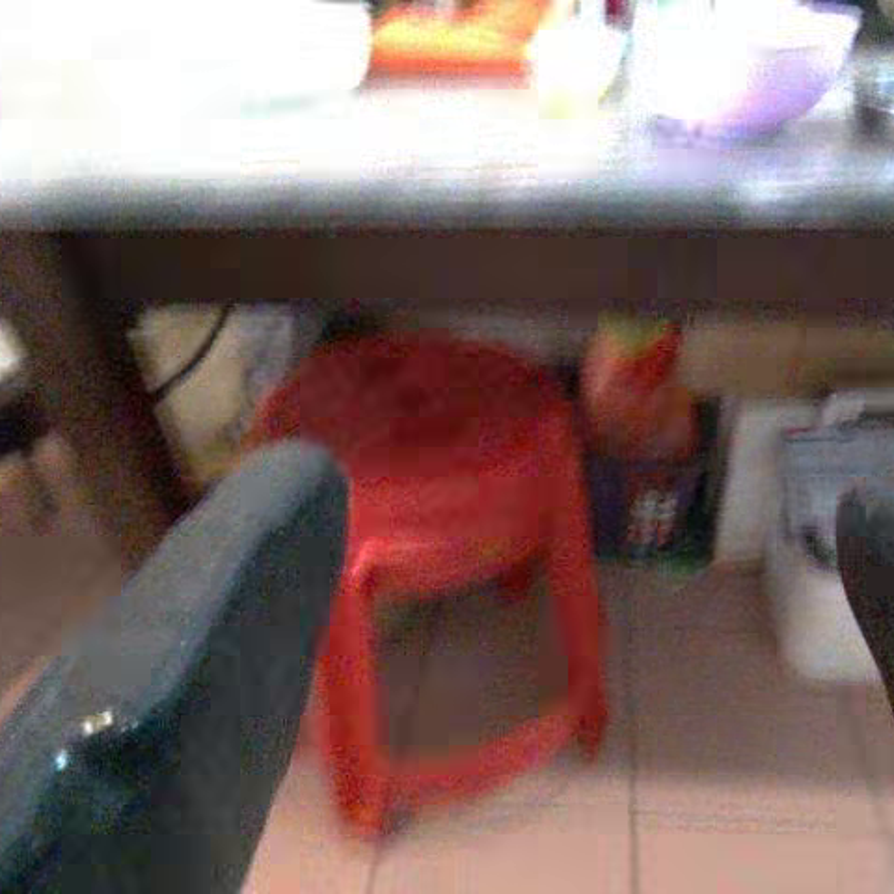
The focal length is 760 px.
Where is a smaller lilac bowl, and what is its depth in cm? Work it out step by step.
Position in the image: (717, 79)
Endpoints: (639, 78), (842, 64)
Size in the image = √((842 − 639)² + (78 − 64)²) = 203 px
Real size ≈ 13.3 cm
Distance from the camera = focal length × real size ÷ size in the image = 760 × 13.3 ÷ 203 = 49.8 cm
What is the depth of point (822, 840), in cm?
83.0
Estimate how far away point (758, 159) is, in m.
0.443
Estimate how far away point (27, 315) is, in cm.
51.6
